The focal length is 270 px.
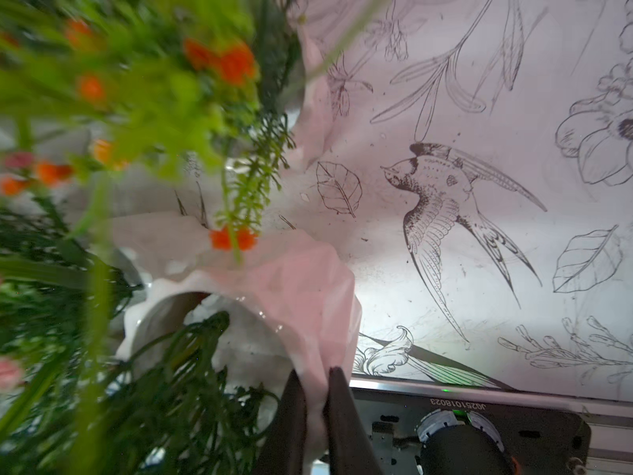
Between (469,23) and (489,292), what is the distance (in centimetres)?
18.7

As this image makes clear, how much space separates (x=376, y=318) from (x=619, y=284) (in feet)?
0.598

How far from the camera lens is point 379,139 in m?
0.208

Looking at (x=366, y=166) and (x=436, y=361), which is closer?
(x=366, y=166)

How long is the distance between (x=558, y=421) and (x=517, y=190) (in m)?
0.179

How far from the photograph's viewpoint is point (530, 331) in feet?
0.714

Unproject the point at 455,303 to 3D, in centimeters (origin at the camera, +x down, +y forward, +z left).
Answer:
(5.0, 22.2, -11.4)

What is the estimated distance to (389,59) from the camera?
19.7 cm

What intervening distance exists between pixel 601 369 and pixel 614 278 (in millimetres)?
71

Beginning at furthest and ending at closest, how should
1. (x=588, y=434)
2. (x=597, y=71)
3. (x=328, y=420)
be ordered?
(x=588, y=434) → (x=597, y=71) → (x=328, y=420)

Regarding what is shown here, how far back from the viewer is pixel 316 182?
219 mm

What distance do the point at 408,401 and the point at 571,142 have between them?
227 millimetres

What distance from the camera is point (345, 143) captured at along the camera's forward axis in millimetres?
211

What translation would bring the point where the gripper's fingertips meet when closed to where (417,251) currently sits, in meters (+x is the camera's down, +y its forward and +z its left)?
(-0.039, 0.122, -0.083)

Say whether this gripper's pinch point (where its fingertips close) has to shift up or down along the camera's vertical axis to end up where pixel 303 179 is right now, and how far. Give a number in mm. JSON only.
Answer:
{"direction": "up", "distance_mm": 94}

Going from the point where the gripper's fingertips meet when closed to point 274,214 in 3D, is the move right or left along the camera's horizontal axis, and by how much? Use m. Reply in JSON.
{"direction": "left", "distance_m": 0.036}

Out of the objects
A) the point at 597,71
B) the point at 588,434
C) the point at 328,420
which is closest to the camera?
the point at 328,420

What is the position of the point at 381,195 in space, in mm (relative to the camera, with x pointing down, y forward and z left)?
(-31, 215, -52)

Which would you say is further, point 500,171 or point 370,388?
point 370,388

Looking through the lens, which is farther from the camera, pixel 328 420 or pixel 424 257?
pixel 424 257

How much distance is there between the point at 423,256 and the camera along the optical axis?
21.9cm

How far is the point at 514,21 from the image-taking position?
18.3 centimetres

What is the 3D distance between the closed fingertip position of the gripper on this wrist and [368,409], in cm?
17.6

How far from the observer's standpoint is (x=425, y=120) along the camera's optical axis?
201 millimetres

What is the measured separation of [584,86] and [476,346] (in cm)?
19.4

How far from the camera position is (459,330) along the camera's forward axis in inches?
8.86

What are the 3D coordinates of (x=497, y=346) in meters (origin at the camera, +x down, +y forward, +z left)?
(0.084, 0.223, -0.150)
